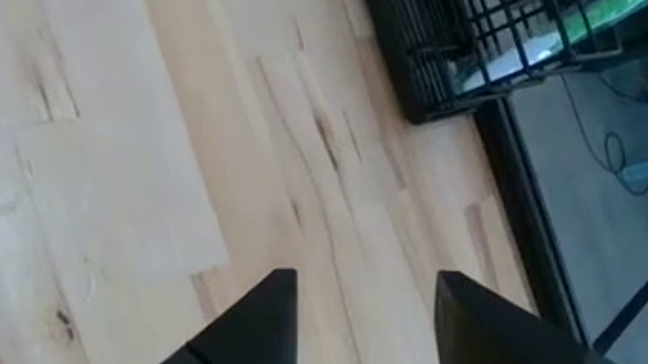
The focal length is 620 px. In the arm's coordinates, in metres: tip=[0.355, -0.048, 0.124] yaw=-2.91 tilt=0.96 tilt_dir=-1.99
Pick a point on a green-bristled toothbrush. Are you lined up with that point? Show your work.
Green-bristled toothbrush: at (614, 6)
Going straight down, the gripper lands at: (71, 350)
Offset right in the picture: about 0.224 m
Offset up in the picture: about 0.186 m
Picture right, in the arm's axes = (cos(yaw), sin(yaw)) = (cos(-2.91), sin(-2.91)) = (-0.973, -0.230)
Picture up, in the arm's axes = (-sin(yaw), cos(yaw)) = (0.230, -0.973)
Move = offset right * picture right + offset up * picture up = 0.224 * (-0.973, -0.230) + 0.186 * (0.230, -0.973) = (-0.175, -0.232) m
New position = tip + move = (0.355, -0.048) + (-0.175, -0.232) = (0.180, -0.280) m
Distance to move = sqrt((-0.175)^2 + (-0.232)^2) = 0.291 m
Lined up (within 0.02 m)? 0.291 >= 0.02, so no
